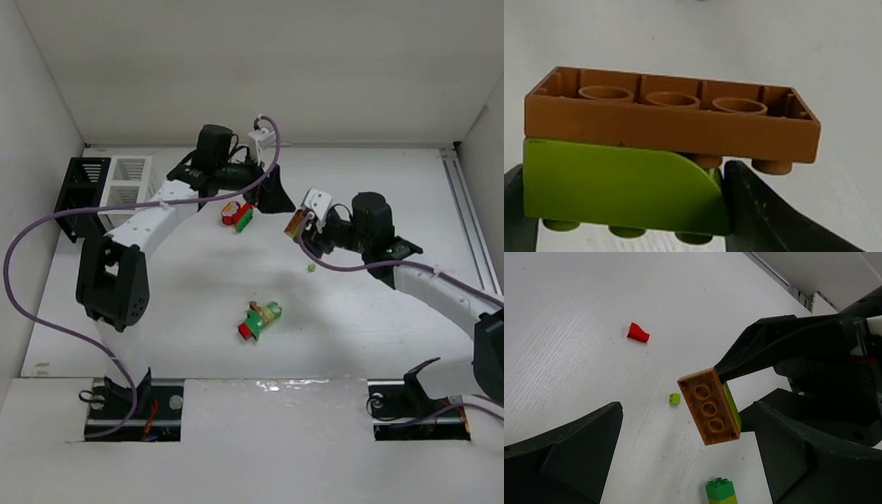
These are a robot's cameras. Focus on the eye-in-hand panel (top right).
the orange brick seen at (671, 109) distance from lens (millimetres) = 122
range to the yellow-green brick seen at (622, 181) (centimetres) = 12.7
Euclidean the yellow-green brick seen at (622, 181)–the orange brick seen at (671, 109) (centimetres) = 2.0
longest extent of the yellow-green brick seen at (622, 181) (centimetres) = 4.5
